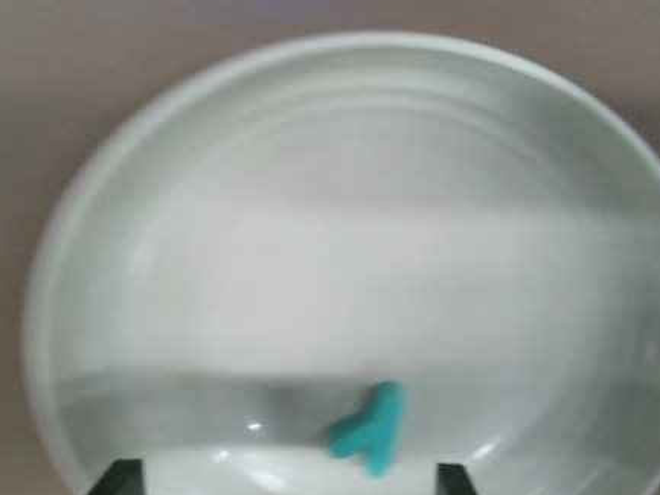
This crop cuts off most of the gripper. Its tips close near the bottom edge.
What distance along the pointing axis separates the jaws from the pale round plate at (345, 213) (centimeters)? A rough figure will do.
2 cm

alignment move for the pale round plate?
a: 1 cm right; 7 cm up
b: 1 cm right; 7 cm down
a

